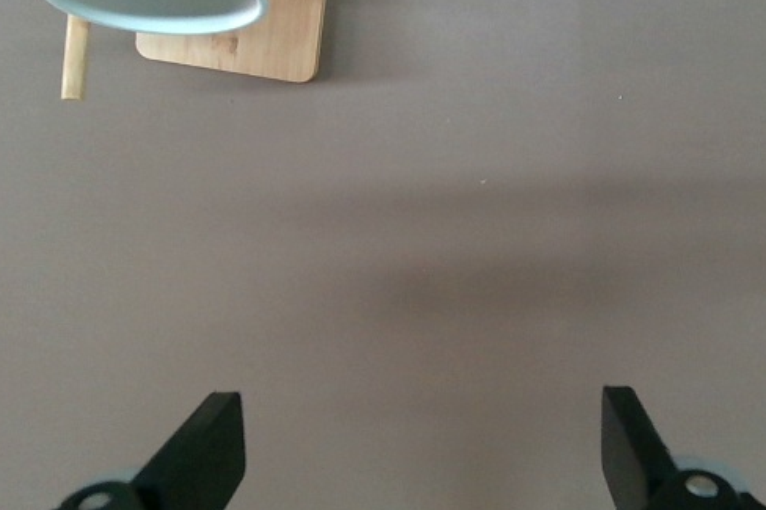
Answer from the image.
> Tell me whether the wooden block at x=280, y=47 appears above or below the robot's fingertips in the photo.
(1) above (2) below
1
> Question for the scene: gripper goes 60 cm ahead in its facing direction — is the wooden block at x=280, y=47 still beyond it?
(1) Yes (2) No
2
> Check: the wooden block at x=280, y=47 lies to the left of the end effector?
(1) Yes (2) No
1
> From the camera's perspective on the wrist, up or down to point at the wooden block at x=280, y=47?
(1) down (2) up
2
